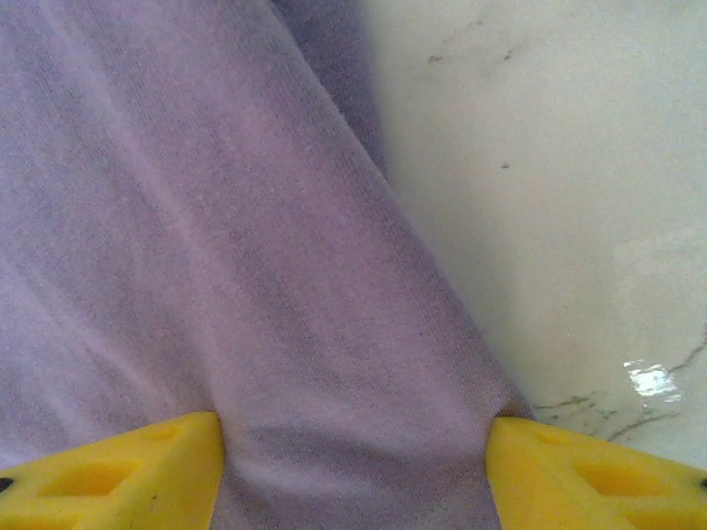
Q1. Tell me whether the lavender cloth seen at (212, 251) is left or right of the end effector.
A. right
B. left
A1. B. left

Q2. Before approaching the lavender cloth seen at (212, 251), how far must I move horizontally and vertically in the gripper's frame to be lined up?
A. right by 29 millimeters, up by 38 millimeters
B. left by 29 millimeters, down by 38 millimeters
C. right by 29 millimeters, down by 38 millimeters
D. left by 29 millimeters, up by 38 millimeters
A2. D. left by 29 millimeters, up by 38 millimeters

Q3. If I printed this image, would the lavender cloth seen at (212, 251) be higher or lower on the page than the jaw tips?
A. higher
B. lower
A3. A. higher

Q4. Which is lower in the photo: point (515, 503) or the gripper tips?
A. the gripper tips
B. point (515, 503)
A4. B. point (515, 503)

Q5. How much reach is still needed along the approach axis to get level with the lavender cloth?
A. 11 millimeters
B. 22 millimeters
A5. A. 11 millimeters

